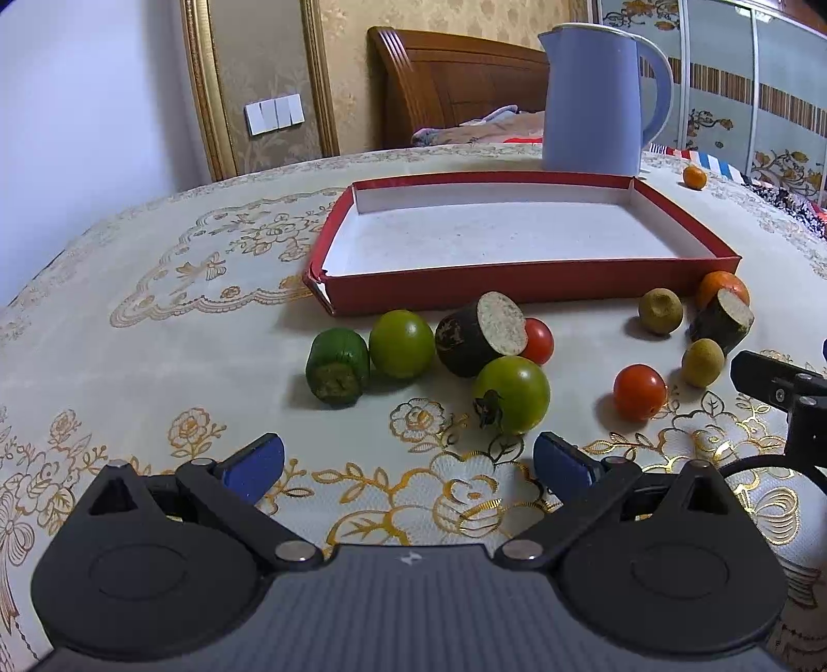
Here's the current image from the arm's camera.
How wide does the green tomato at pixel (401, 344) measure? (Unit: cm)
3.2cm

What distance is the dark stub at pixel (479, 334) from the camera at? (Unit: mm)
169mm

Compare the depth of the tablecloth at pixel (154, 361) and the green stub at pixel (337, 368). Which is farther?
the tablecloth

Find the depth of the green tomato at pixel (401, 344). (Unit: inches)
7.3in

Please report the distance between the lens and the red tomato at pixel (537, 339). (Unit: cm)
18.7cm

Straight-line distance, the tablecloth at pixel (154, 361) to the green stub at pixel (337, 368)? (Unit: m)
0.152m

